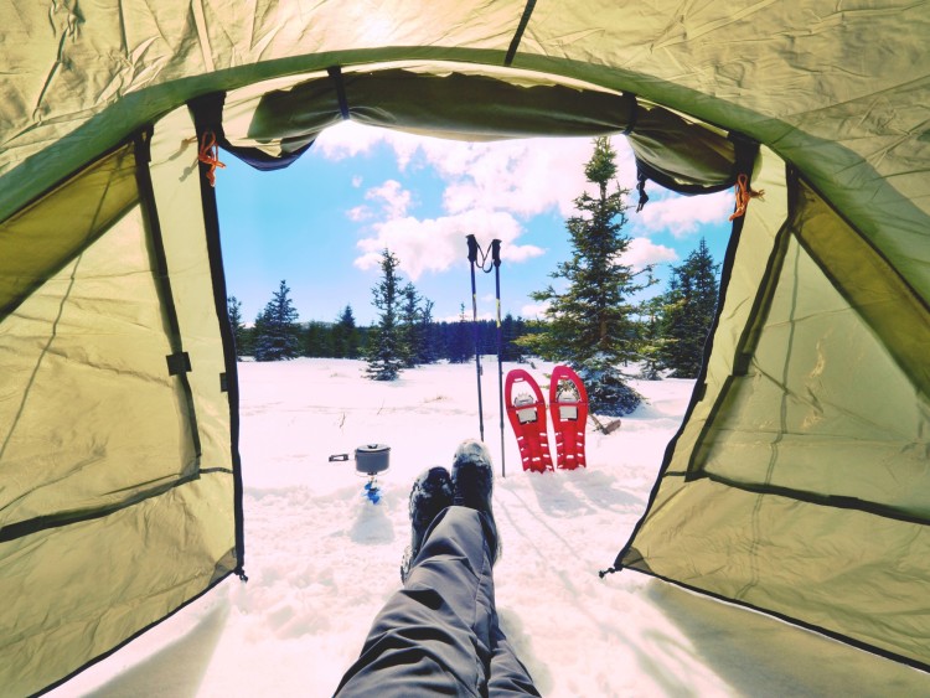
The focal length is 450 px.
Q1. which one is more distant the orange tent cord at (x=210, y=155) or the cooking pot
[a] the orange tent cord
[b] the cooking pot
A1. [b] the cooking pot

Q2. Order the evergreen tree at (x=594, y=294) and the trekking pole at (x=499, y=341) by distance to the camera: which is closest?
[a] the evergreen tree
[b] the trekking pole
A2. [b] the trekking pole

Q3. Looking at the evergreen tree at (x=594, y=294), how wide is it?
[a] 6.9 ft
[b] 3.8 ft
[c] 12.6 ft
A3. [b] 3.8 ft

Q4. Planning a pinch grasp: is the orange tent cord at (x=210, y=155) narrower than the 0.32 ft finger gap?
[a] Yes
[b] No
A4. [a] Yes

